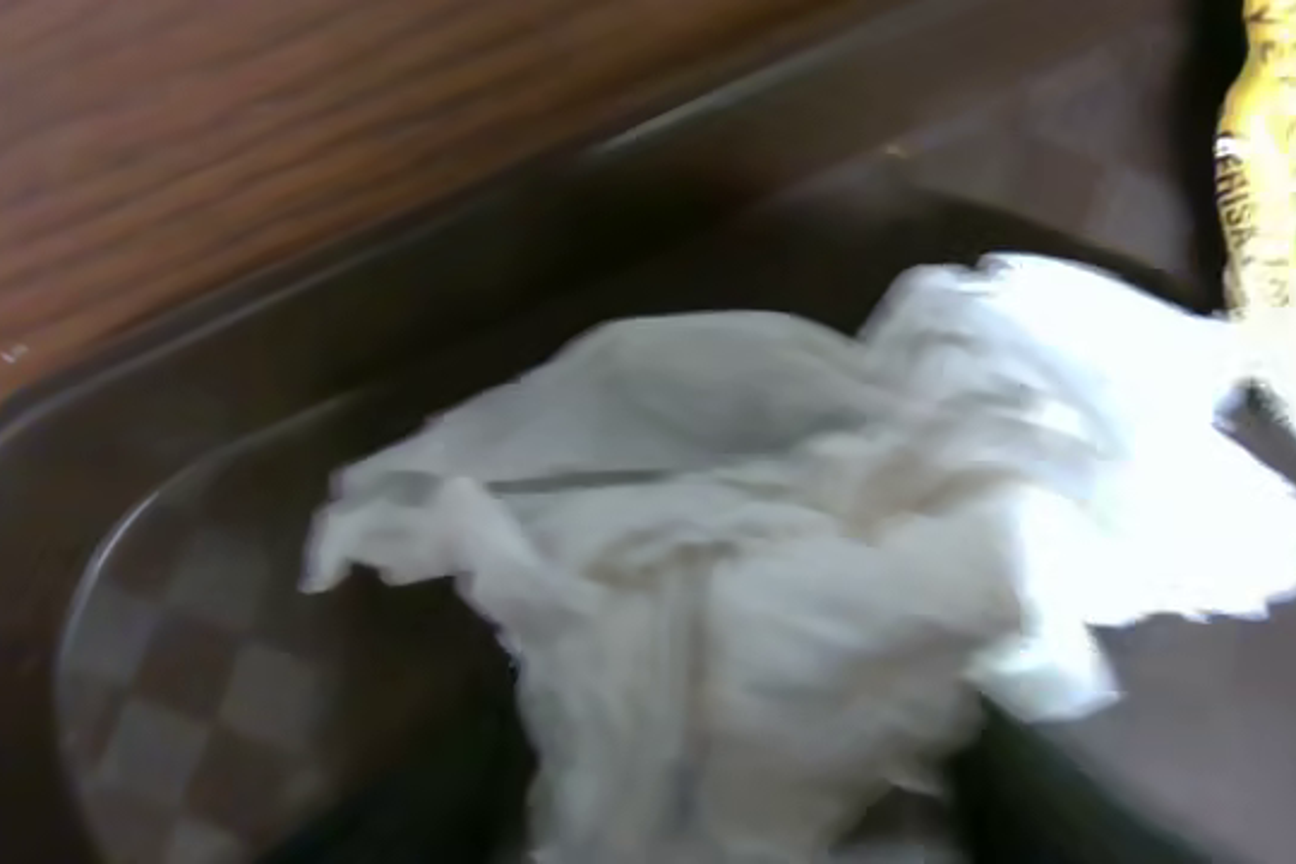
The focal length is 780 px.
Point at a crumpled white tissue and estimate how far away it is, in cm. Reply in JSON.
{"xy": [812, 529], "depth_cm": 8.0}
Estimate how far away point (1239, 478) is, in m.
0.088
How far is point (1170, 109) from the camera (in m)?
0.102
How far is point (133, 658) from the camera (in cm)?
10.1
